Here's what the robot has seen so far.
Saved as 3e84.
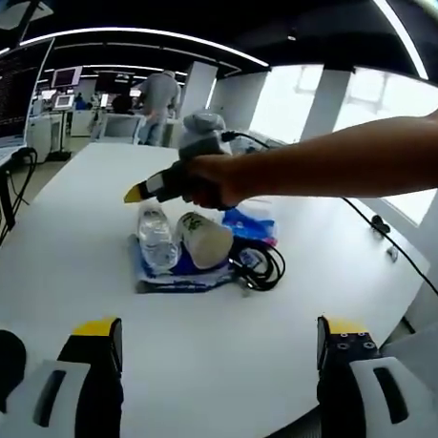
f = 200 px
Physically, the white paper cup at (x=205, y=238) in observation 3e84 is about 95 mm in length.
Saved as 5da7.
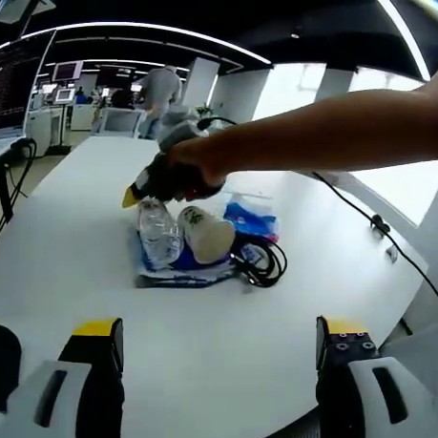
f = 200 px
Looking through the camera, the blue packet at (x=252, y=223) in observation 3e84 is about 450 mm away.
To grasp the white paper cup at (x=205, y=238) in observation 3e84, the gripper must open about 67 mm.
